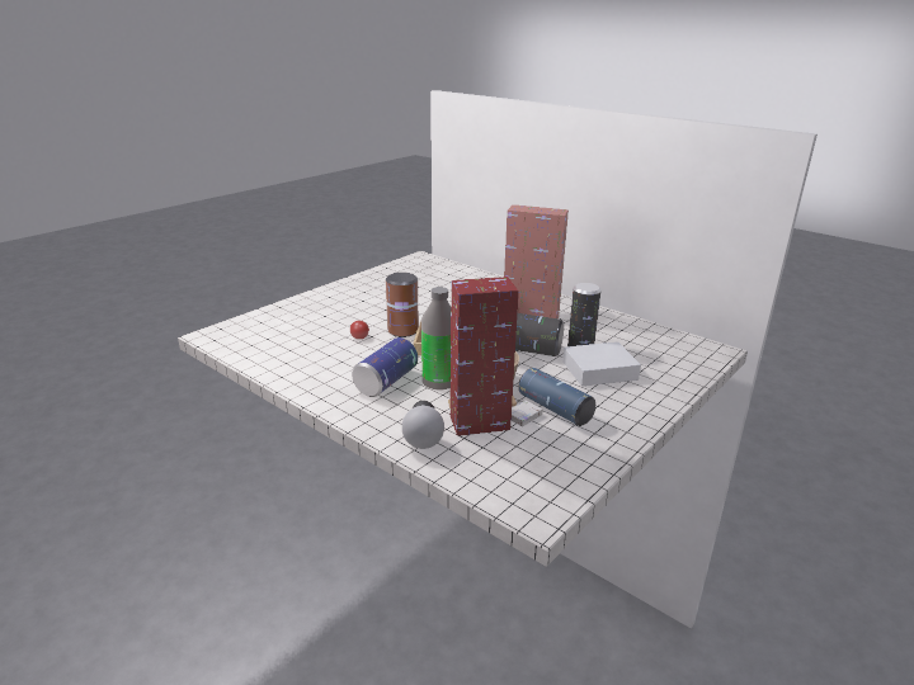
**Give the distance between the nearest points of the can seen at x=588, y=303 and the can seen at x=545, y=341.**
0.01 meters

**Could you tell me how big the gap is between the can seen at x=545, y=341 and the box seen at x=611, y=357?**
0.01 meters

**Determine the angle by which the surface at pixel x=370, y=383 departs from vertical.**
0 degrees

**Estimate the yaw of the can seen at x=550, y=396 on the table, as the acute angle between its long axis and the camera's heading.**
42 degrees

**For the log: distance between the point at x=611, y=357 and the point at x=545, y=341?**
0.13 meters

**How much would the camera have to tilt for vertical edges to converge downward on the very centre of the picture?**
63 degrees

